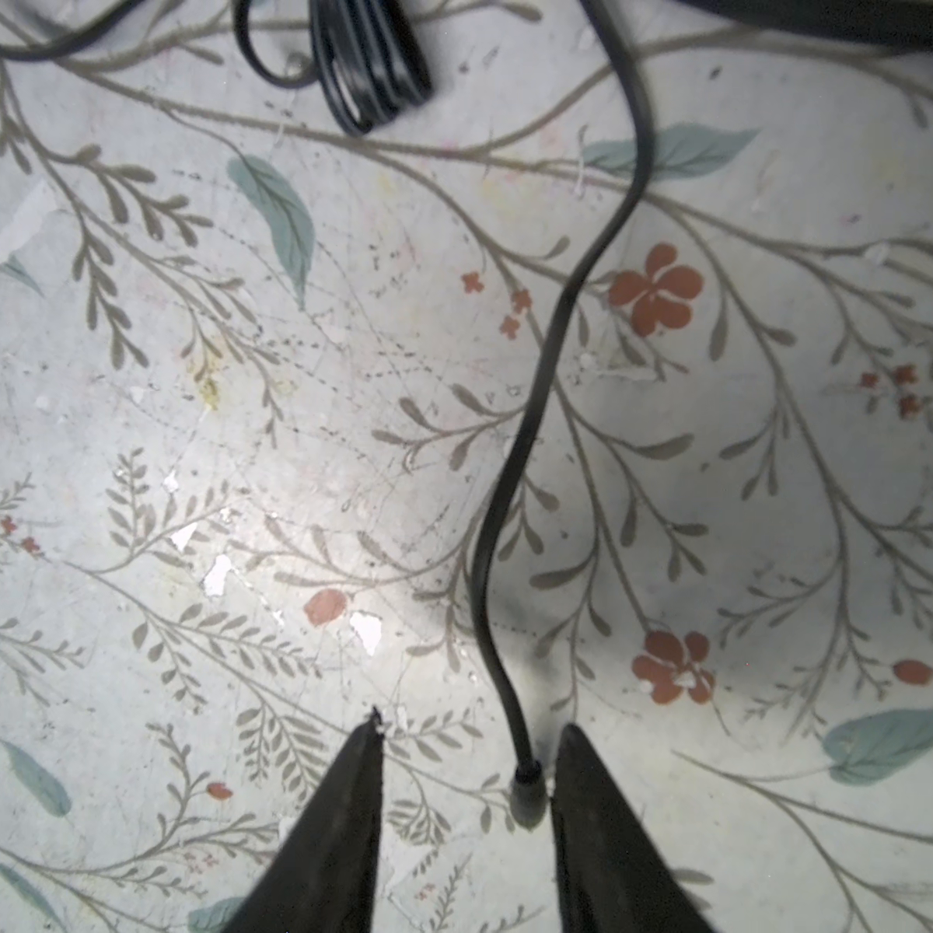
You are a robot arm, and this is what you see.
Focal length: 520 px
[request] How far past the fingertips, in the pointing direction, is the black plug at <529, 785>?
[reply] 1.5 cm
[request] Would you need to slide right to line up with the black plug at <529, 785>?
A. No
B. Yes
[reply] B.
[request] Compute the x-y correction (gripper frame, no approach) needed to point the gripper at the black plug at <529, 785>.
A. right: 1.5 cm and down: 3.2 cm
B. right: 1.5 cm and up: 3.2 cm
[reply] A.
